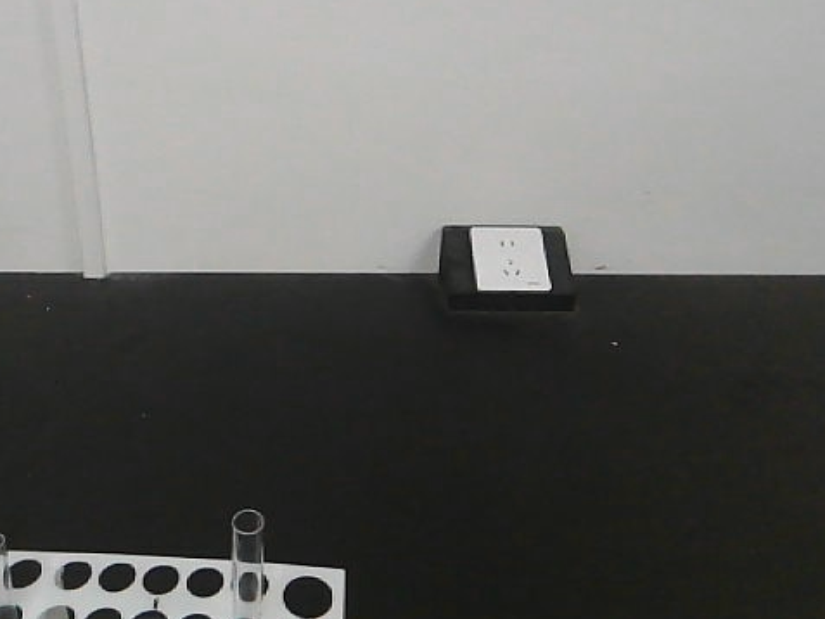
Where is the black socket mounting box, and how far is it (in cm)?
(486, 268), 99.0 cm
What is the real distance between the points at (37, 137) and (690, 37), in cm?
76.1
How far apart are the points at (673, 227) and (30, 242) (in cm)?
80.4
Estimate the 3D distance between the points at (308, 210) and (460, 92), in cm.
23.0
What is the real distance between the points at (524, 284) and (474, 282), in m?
0.06
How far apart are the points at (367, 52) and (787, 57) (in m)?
0.47
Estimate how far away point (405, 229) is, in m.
1.06
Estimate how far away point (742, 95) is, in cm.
97.9
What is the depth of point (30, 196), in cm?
104.0
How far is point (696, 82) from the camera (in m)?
0.98
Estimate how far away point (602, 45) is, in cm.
96.1
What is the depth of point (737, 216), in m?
1.04
